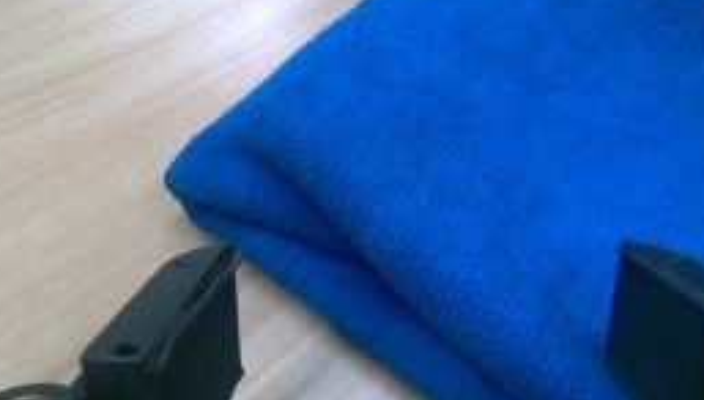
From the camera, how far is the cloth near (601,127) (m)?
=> Roughly 0.141 m
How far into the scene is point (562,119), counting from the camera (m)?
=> Roughly 0.142 m
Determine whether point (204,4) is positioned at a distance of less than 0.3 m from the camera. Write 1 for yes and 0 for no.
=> 1
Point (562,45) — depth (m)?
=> Roughly 0.158 m
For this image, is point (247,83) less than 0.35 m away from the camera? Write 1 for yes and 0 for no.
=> 1
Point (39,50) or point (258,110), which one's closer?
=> Point (258,110)
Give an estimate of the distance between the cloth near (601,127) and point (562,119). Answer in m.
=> Roughly 0.009 m
